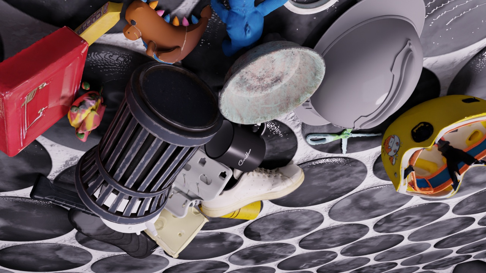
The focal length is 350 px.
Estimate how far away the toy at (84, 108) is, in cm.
51.6
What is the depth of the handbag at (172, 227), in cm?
80.9
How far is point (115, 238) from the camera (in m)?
0.839
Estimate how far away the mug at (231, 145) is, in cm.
64.6
